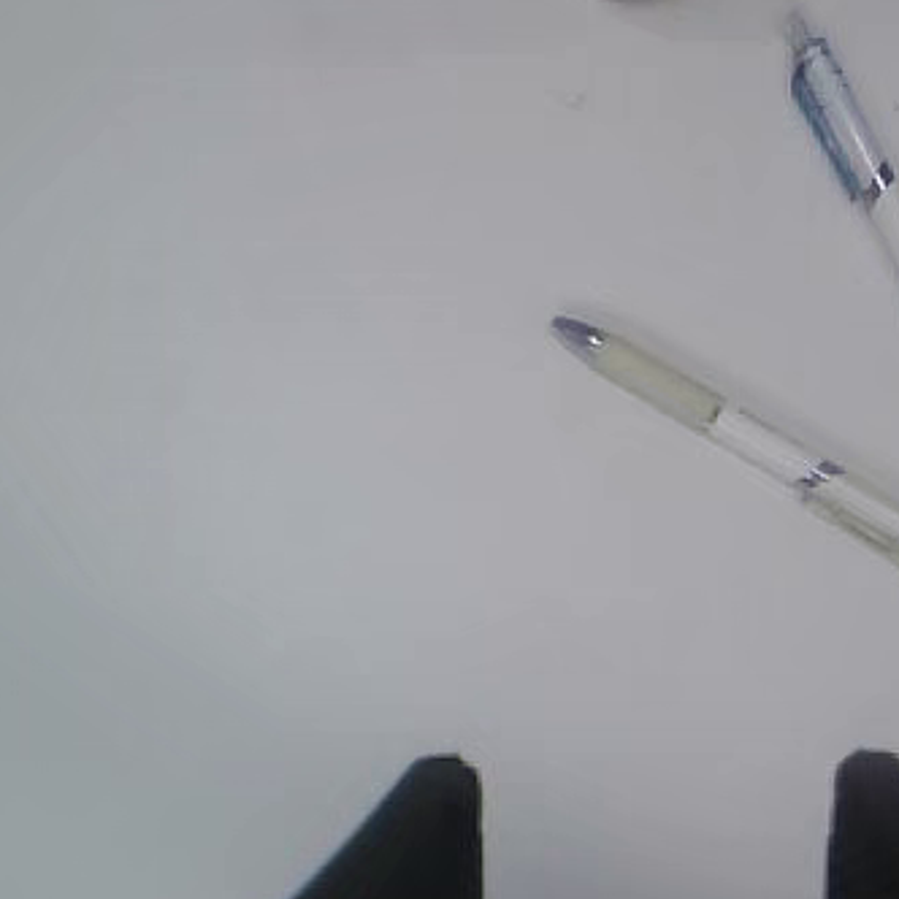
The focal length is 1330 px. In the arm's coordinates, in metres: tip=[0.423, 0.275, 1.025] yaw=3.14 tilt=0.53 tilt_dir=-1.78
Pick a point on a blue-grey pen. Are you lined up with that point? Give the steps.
Blue-grey pen: pixel (821, 85)
Where the gripper would land: (534, 749)
Gap right in the image ≈ 0.082 m
Gap up in the image ≈ 0.197 m
Image right, in the arm's axes = (cos(yaw), sin(yaw)) = (cos(3.14), sin(3.14)) = (-1.000, 0.002)
Image up, in the arm's axes = (-sin(yaw), cos(yaw)) = (-0.002, -1.000)
Move = gap right × image right + gap up × image up = 0.082 × (-1.000, 0.002) + 0.197 × (-0.002, -1.000) = (-0.082, -0.197) m
Target = tip + move = (0.423, 0.275) + (-0.082, -0.197) = (0.341, 0.078) m
Length of the move = √((-0.082)² + (-0.197)²) = 0.213 m
Lined up (within 0.02 m)? 0.213 ≥ 0.02, so no
